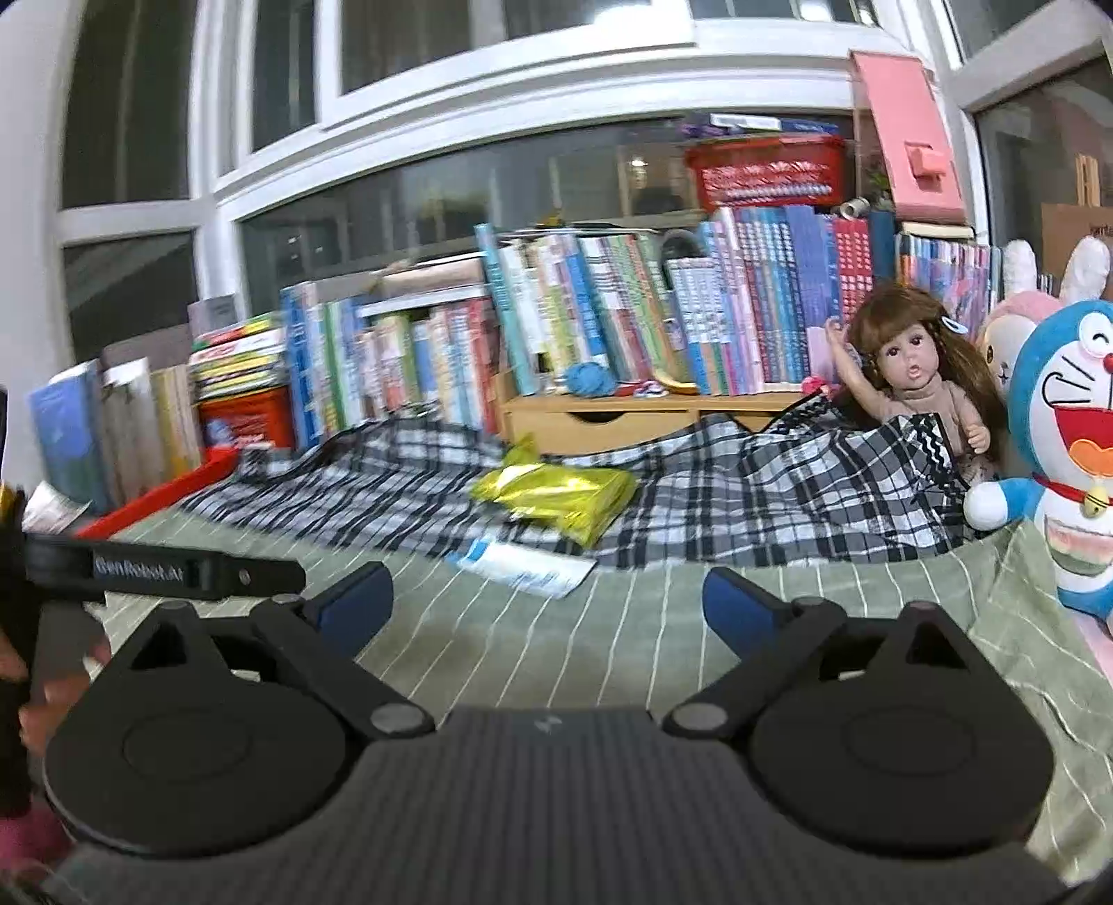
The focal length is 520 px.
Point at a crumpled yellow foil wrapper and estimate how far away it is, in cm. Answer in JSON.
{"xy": [556, 496], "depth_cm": 49.2}
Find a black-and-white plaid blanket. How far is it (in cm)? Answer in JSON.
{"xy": [752, 487], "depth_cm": 54.9}
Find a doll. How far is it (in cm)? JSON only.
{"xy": [912, 376], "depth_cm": 41.0}
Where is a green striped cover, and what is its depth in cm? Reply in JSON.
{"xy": [626, 626], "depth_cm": 34.8}
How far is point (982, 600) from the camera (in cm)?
25.6
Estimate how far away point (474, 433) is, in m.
0.691
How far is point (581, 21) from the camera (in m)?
0.626
